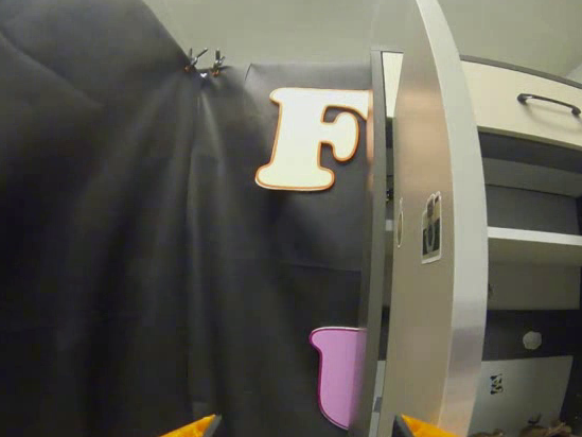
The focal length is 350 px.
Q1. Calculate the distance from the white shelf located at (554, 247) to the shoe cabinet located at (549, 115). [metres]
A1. Approximately 0.237 m.

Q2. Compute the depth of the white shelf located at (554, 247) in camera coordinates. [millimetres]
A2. Approximately 403 mm.

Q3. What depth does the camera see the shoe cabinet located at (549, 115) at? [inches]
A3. Approximately 15.4 in.

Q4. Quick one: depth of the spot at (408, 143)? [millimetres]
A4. Approximately 311 mm.

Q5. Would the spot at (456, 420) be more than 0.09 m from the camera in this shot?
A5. Yes.

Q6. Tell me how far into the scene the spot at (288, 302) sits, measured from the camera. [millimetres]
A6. Approximately 737 mm.

